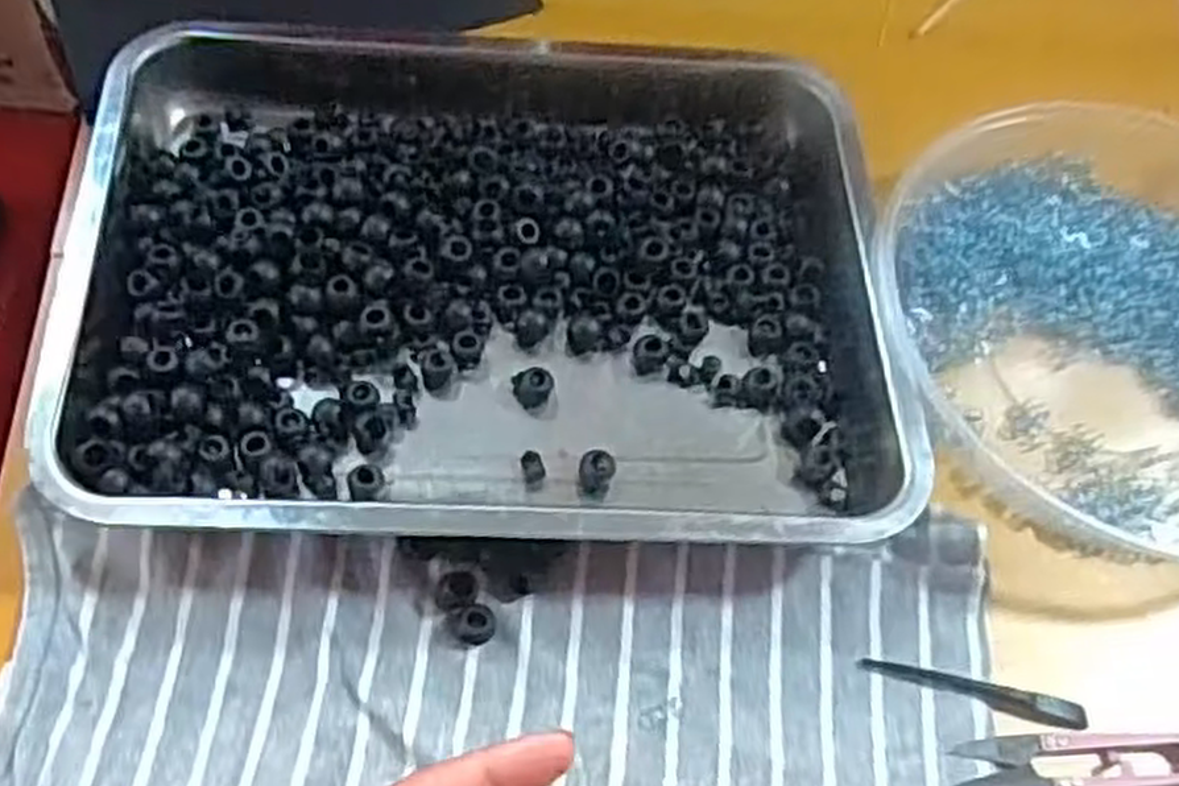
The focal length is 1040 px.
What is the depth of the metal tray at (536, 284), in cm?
46.2
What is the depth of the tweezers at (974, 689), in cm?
40.6
